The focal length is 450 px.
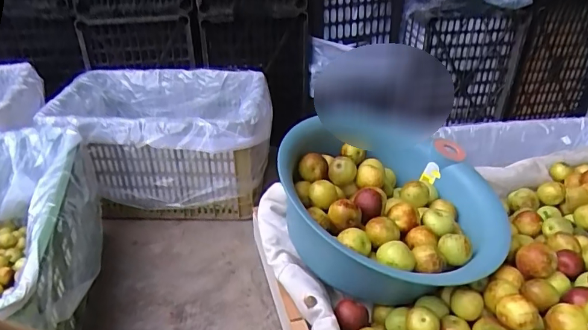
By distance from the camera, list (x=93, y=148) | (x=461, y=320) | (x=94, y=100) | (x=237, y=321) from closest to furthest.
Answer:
(x=461, y=320) → (x=237, y=321) → (x=93, y=148) → (x=94, y=100)

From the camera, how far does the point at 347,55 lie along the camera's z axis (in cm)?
147.2

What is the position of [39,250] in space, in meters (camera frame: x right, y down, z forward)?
(-0.396, 0.134, 0.697)

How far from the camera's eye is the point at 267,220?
0.553 meters

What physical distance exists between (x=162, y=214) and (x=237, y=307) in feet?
1.252

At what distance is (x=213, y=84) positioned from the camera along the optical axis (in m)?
1.330

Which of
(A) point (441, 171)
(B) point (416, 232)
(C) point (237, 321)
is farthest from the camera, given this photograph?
(C) point (237, 321)

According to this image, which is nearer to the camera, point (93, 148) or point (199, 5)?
point (93, 148)

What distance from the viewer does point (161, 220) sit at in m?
1.237

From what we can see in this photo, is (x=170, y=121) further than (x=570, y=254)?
Yes

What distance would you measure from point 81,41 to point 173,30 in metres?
0.272

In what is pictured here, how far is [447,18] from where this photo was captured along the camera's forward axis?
127.9 centimetres

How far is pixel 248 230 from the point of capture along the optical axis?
117.6 centimetres

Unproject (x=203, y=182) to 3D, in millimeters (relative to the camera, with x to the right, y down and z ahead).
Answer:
(-240, 46, 1186)

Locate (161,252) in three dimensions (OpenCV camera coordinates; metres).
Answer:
(-0.340, 0.224, 1.153)

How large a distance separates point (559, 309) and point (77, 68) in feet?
4.569

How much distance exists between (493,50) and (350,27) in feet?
1.480

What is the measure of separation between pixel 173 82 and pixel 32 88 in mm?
377

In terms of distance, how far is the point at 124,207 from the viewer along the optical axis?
1.189 m

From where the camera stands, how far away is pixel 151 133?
3.548ft

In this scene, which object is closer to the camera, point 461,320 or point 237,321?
point 461,320

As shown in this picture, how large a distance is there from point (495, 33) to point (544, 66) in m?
0.279

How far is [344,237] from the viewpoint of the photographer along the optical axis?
45.1 centimetres
